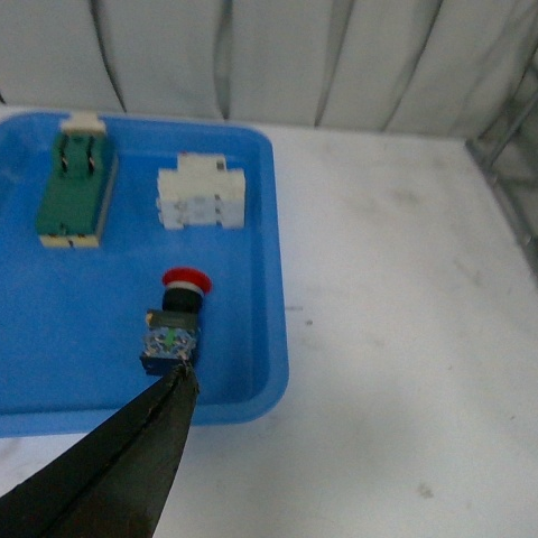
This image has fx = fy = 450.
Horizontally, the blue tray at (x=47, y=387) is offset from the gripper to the left.
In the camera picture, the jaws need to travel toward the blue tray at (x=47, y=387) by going down.
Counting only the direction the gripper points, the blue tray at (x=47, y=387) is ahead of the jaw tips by 15 centimetres.
